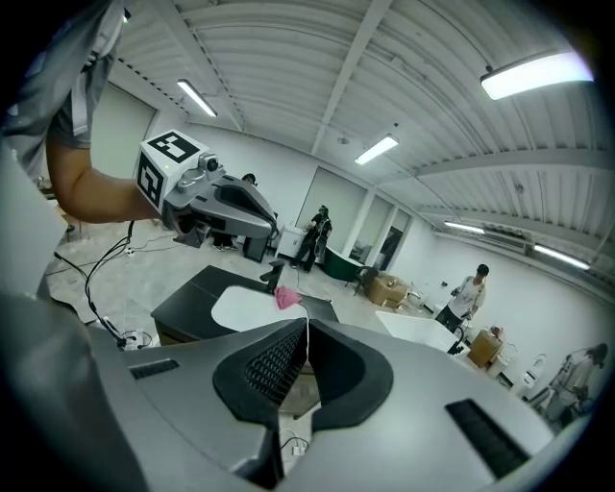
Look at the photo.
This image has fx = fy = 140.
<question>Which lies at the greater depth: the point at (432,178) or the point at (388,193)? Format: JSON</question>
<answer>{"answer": "point at (388,193)"}</answer>
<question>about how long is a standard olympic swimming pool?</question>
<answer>50 metres</answer>
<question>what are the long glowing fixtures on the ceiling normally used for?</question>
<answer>they're used to light up the room.</answer>
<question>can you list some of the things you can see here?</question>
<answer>there are gripper jaws, a white cube with black markers, a pink cloth-like item, tables, cardboard boxes, ceiling lights and a few people.</answer>
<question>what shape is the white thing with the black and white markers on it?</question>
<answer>it's shaped like a cube.</answer>
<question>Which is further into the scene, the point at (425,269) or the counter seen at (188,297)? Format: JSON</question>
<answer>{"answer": "point at (425,269)"}</answer>
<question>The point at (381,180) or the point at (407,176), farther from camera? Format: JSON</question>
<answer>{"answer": "point at (381,180)"}</answer>
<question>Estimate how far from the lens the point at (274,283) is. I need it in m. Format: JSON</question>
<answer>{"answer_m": 0.8}</answer>
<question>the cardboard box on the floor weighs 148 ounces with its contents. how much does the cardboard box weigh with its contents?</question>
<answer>148 ounces</answer>
